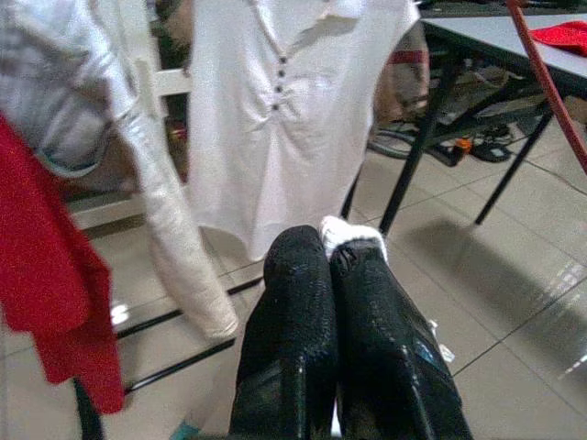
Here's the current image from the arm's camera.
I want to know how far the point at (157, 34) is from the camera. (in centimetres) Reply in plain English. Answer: From the viewpoint of this photo, the point at (157, 34) is 84.8 cm away.
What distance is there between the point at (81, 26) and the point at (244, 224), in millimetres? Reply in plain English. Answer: The actual distance between the point at (81, 26) and the point at (244, 224) is close to 527 mm.
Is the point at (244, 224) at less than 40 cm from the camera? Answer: no
